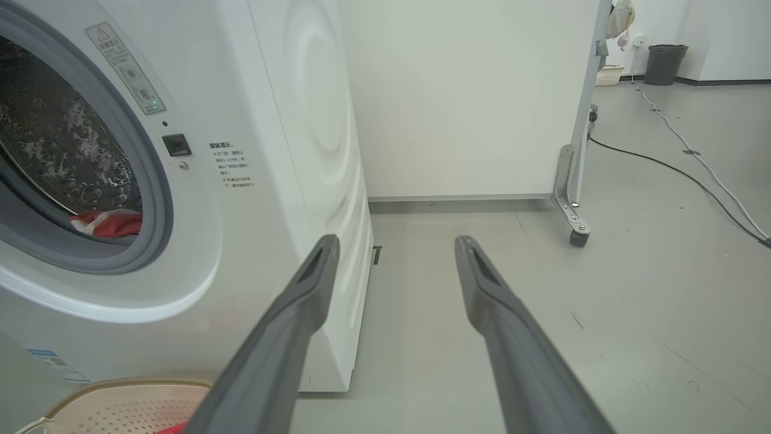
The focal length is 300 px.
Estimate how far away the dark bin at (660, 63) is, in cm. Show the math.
True size ≈ 22.5 cm
Edge pixels: (647, 61), (679, 67)
Apparent size = √((679 − 647)² + (67 − 61)²) = 33 px
Distance from the camera = focal length × true size ÷ apparent size = 300 × 22.5 ÷ 33 = 204.5 cm
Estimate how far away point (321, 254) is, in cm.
9.2
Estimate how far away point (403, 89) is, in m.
0.757
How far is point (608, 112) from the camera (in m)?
1.753
